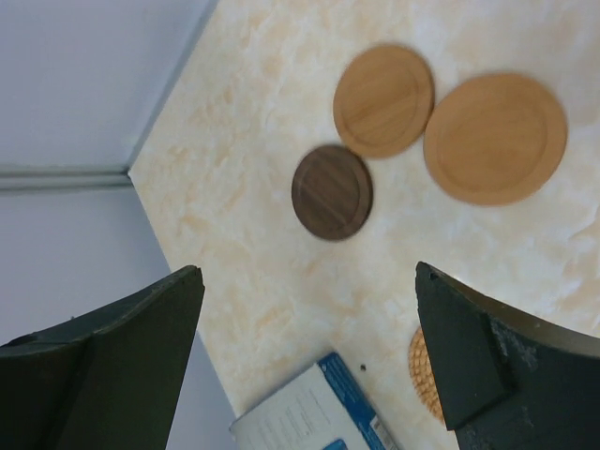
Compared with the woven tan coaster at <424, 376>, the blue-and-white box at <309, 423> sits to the left in the photo.
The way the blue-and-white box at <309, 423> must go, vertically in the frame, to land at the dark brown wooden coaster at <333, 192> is up.
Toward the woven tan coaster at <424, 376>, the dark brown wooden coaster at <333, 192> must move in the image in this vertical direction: down.
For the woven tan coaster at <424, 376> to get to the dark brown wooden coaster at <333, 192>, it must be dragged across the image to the left.
